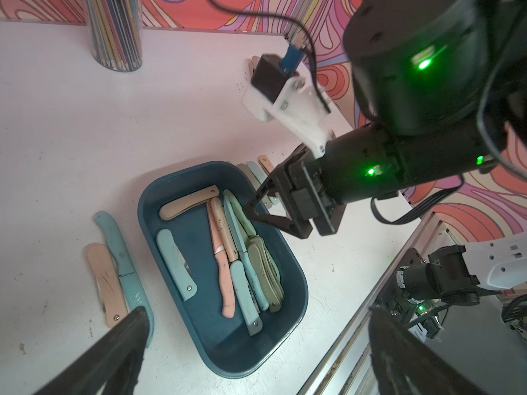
range to the peach knife at (105, 273) from gripper tips: 251 millimeters
the teal knife at (119, 246) approach depth from the jaw tips: 160 millimeters
the teal knife at (119, 246) L/R of the gripper: left
